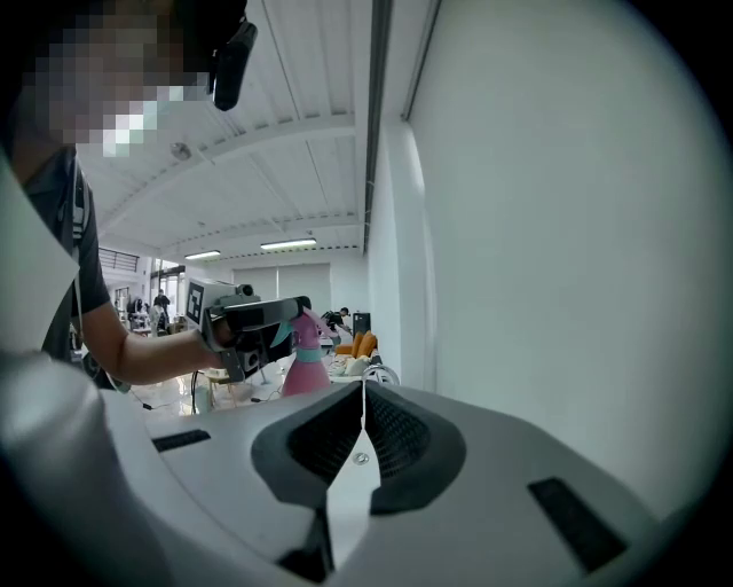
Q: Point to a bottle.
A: (304, 359)
